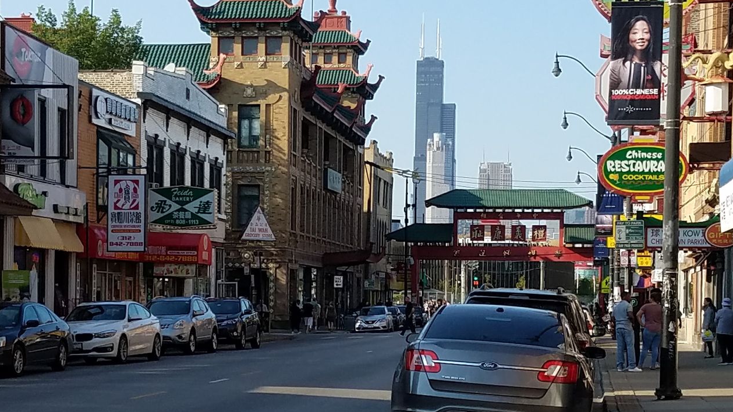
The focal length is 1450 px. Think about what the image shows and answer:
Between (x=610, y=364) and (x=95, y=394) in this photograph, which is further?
(x=610, y=364)

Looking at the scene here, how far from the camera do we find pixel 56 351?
29.2 m

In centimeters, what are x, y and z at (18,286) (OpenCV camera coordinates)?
(-923, 213, 3828)

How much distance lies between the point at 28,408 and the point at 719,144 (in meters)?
21.0

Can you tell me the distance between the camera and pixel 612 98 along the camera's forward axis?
78.2 ft

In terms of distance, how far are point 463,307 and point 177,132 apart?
44228 mm

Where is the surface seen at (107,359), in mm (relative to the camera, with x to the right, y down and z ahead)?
(-6198, 3672, 34584)

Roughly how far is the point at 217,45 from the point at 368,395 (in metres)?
55.1

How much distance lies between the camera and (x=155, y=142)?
54623 mm

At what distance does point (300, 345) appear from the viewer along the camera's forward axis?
1879 inches

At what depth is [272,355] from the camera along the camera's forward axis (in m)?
37.3

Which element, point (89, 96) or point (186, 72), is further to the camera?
point (186, 72)

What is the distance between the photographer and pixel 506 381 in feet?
44.1

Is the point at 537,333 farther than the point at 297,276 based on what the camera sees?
No

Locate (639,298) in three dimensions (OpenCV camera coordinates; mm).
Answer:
(7864, 2675, 42285)

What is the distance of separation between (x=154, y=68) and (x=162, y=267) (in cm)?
821

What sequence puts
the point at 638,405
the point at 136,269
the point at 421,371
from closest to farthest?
1. the point at 421,371
2. the point at 638,405
3. the point at 136,269

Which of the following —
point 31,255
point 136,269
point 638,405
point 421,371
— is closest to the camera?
point 421,371

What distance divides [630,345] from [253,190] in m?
46.6

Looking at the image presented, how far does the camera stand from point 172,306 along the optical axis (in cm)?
3905

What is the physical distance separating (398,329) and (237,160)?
1223 cm

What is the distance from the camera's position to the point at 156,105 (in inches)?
2136
